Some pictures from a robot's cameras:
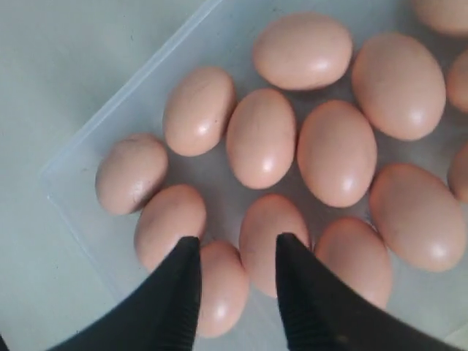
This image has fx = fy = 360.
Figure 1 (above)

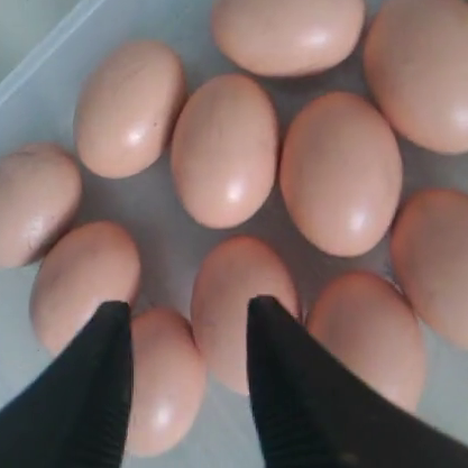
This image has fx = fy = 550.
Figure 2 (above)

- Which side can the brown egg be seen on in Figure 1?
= right
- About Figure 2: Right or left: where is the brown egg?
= right
